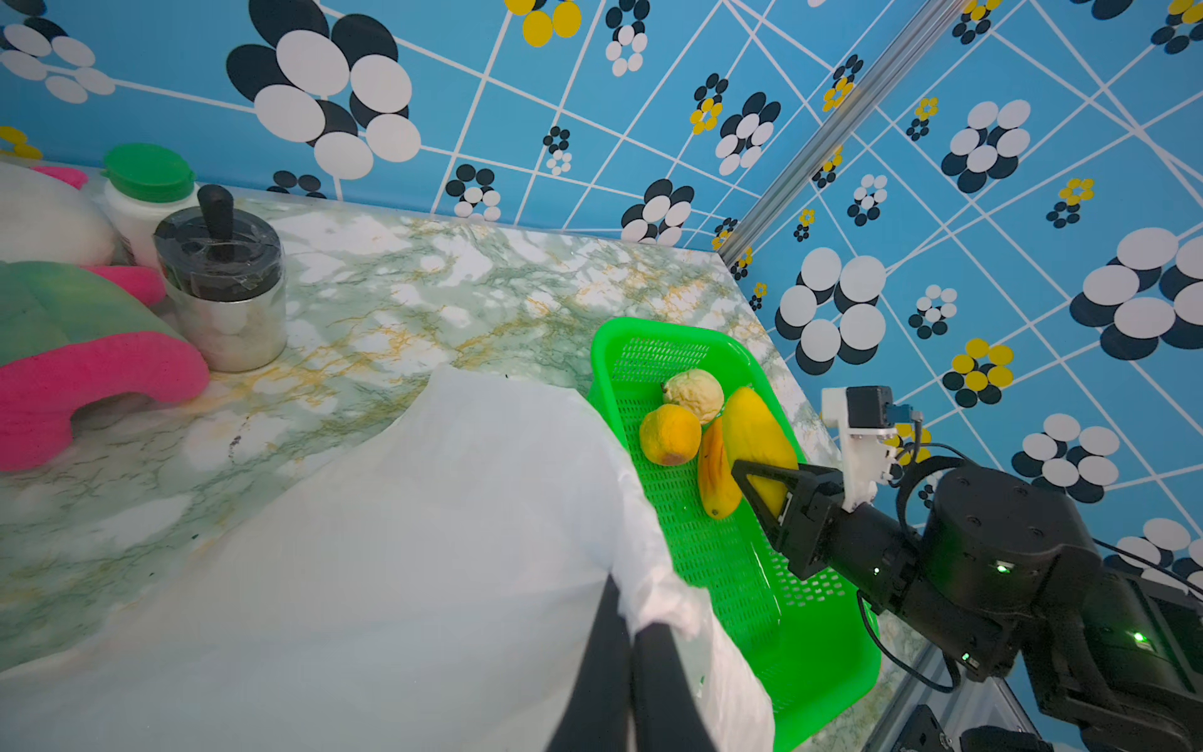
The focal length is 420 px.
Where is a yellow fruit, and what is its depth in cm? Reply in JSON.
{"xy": [670, 432], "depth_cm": 47.1}
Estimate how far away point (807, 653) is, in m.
0.43
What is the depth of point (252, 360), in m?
0.34
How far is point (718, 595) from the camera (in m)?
0.46
